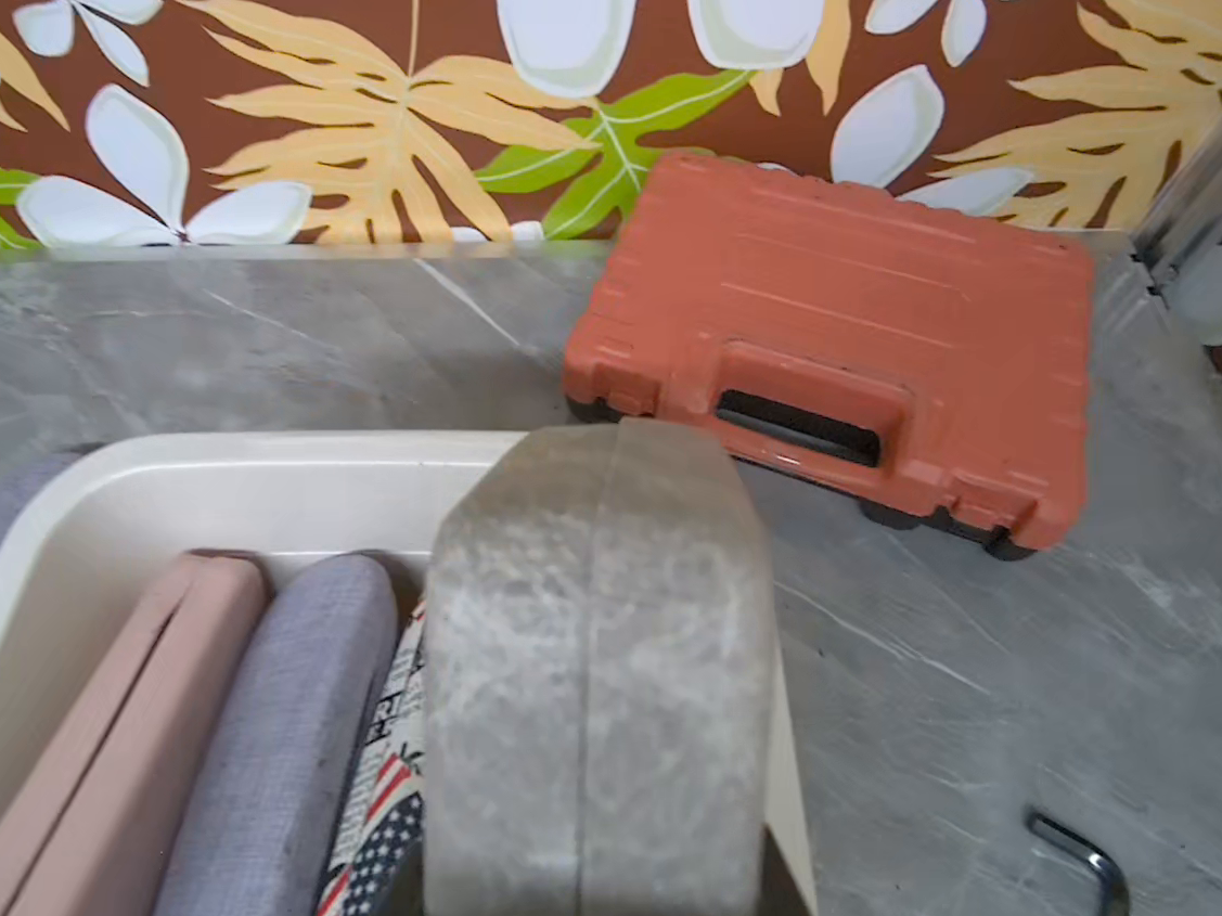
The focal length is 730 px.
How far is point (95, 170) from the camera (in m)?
0.52
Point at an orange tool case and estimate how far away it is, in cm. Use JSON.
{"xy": [862, 333], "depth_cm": 39.9}
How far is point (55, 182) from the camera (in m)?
0.53
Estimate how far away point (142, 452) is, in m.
0.23
